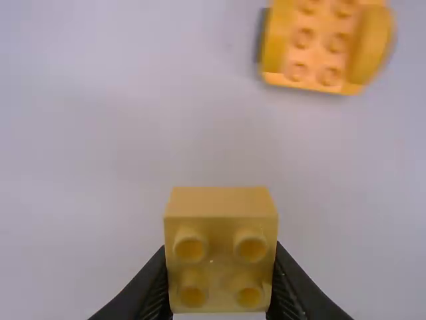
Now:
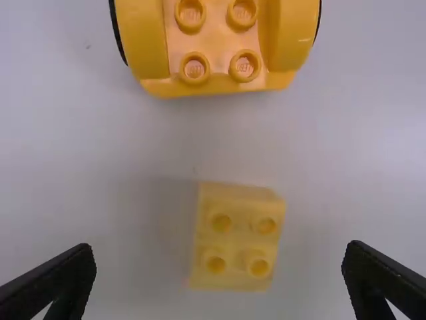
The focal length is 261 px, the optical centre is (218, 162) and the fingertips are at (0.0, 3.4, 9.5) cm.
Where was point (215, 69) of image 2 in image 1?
[310, 73]
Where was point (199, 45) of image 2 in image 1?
[304, 56]
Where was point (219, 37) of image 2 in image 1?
[318, 54]
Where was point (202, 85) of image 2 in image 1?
[299, 82]
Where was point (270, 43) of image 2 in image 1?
[351, 64]
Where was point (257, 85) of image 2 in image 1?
[335, 89]
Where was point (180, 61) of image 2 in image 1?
[290, 65]
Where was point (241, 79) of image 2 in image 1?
[326, 84]
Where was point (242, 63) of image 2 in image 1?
[329, 73]
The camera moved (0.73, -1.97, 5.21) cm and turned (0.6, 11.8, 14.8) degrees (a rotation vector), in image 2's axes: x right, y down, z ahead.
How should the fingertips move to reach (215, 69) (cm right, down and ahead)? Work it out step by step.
Same point in image 1: (310, 73)
Lens distortion: small, but the shift is too small to rely on once the turn is undone
Depth by eye ≈ 8.2 cm
Right of the camera = (x − centre x) × depth ÷ focal length = (215 − 218) × 8.2 ÷ 261 = -0.1 cm
Down from the camera = (y − centre y) × depth ÷ focal length = (69 − 162) × 8.2 ÷ 261 = -2.9 cm
Offset = (right, down, depth) − fingertips = (-0.1, -2.9, 8.2) − (0.0, 3.4, 9.5) = (-0.1, -6.3, -1.3) cm
Would closing now pinch that exact spot? no
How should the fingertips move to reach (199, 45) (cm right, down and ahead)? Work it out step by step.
Same point in image 1: (304, 56)
Lens distortion: small
Without the rotation = (304, 56) rotated by (-0.6, -11.8, -14.8) degrees = (220, 52)
Shift in x = 220 − 199 = 21 px
Pixels from centre = 220 − 218 = 2 px
Depth = (focal length × move right − pixels from centre × move ahead) ÷ shift = (261 × 0.73 − 2 × 5.21) ÷ 21 = (190.53 − 10.42) ÷ 21 = 180.11 ÷ 21 = 8.6 cm
Right of the camera = (x − centre x) × depth ÷ focal length = (199 − 218) × 8.6 ÷ 261 = -0.6 cm
Down from the camera = (y − centre y) × depth ÷ focal length = (45 − 162) × 8.6 ÷ 261 = -3.9 cm
Offset = (right, down, depth) − fingertips = (-0.6, -3.9, 8.6) − (0.0, 3.4, 9.5) = (-0.6, -7.3, -0.9) cm
Would closing now pinch that exact spot? no
